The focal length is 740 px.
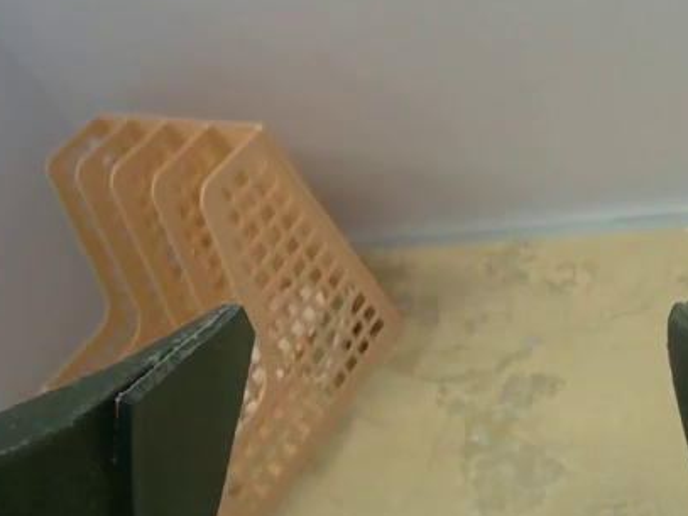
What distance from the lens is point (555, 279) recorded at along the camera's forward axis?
2.353ft

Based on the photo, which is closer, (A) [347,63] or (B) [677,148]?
(B) [677,148]

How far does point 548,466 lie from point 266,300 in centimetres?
27.9

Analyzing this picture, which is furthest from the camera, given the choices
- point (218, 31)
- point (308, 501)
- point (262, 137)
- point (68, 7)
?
point (68, 7)

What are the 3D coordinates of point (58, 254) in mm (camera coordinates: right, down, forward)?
(-345, -5, 971)

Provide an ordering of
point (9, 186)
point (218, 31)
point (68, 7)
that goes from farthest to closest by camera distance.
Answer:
point (9, 186) → point (68, 7) → point (218, 31)

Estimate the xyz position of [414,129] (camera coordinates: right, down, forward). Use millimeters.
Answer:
(76, -135, 766)

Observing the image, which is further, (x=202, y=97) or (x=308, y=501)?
(x=202, y=97)

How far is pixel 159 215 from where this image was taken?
0.720m

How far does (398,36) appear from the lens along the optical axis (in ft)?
2.260

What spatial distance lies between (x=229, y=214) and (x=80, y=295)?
43.2 centimetres

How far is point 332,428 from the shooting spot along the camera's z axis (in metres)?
0.739

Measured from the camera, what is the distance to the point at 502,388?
0.662m

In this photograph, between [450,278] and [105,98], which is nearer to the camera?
[450,278]

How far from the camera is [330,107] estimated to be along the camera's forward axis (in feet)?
2.601

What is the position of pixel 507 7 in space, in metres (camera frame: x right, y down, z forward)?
(0.142, -0.217, 0.617)

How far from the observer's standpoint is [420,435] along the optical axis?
677 millimetres

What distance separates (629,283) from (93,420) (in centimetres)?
64.3

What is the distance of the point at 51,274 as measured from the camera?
3.165ft

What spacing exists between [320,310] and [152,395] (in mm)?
612

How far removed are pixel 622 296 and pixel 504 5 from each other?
0.285 metres

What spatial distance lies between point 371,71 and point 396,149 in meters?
0.100

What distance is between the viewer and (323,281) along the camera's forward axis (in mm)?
717
